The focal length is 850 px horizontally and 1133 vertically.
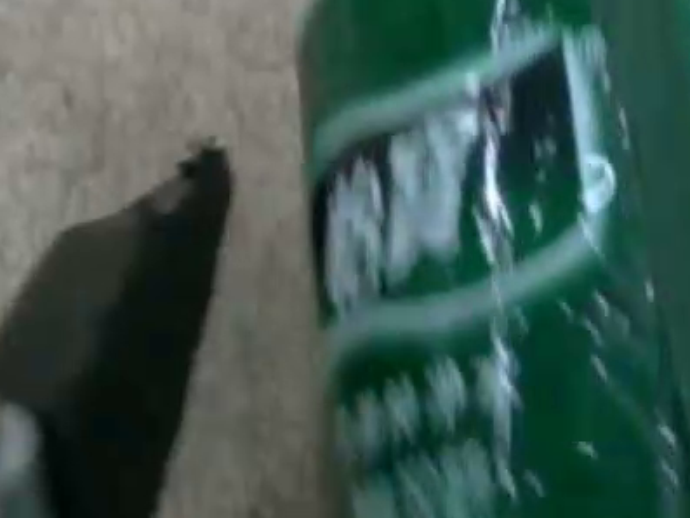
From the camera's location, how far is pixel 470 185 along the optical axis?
0.300ft

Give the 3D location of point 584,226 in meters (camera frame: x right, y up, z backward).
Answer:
(0.025, 0.003, -0.087)

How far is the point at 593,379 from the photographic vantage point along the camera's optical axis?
0.08 metres

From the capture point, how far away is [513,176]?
9.0 cm

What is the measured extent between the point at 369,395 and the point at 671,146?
0.04 m

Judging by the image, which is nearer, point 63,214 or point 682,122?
point 682,122

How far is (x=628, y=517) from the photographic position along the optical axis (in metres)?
0.08

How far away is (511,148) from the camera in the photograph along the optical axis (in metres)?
0.09

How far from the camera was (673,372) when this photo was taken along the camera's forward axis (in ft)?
0.27

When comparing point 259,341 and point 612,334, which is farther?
point 259,341

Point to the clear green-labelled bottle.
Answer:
(537,242)

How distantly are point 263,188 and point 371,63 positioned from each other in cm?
4.9

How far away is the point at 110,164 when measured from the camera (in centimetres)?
14.1

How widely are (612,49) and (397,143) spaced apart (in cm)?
2.5

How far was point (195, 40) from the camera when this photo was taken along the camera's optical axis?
145 millimetres

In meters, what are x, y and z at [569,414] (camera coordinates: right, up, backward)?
(0.022, -0.011, -0.082)

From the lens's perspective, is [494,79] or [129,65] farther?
[129,65]
